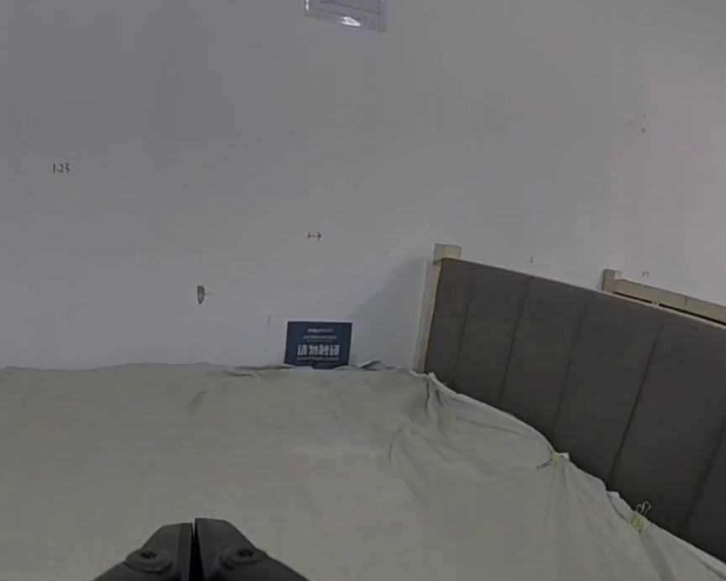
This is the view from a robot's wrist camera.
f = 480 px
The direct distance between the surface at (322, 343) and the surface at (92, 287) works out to 23 in.
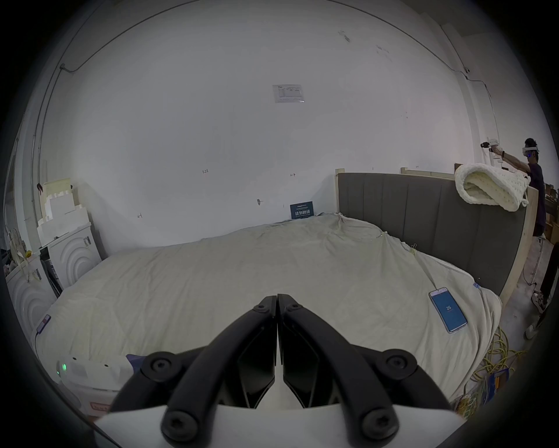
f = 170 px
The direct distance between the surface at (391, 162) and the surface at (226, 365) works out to 69 in.
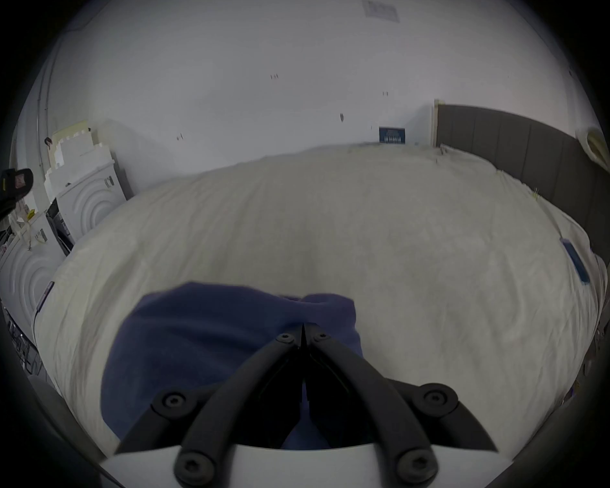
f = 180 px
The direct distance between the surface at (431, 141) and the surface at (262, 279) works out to 50 in.
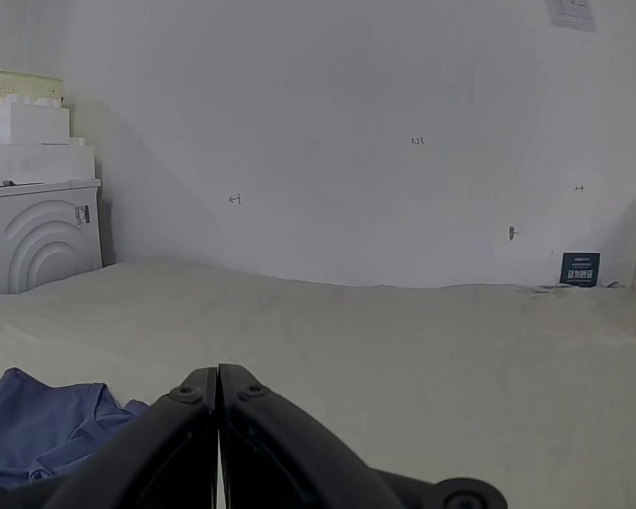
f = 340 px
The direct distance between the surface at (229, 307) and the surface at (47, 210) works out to 30 in.
